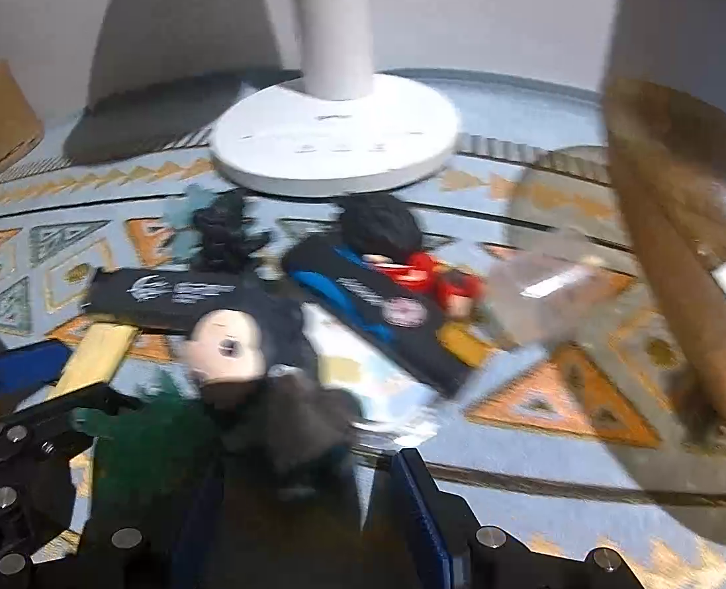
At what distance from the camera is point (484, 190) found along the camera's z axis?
0.701 feet

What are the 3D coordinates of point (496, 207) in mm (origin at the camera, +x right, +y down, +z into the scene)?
(71, -47, 205)

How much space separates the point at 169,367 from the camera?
0.487 feet

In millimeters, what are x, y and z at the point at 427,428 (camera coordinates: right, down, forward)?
(22, 43, 129)

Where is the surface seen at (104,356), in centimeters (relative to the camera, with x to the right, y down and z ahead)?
(-10.5, 2.3, 14.2)

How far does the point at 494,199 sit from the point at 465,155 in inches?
1.75

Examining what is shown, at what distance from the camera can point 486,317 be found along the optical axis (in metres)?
0.151

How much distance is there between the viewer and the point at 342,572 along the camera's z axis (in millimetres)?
101

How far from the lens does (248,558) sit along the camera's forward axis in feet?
0.337

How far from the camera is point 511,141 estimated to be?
24.9cm

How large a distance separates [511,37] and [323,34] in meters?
0.149

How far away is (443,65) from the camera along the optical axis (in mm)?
292

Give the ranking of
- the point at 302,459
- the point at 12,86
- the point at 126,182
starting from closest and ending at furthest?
the point at 302,459 → the point at 126,182 → the point at 12,86

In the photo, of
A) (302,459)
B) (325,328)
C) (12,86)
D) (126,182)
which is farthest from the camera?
(12,86)

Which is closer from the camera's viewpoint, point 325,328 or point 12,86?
point 325,328

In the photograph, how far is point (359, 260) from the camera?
0.489ft

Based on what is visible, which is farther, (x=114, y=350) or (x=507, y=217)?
(x=507, y=217)

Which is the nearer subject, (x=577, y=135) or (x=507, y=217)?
(x=507, y=217)

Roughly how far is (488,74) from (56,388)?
1.160ft

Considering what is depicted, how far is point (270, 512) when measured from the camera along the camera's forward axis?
0.371 feet

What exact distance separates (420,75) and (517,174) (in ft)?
0.449

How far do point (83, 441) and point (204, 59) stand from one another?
34.2cm

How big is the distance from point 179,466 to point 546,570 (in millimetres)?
112
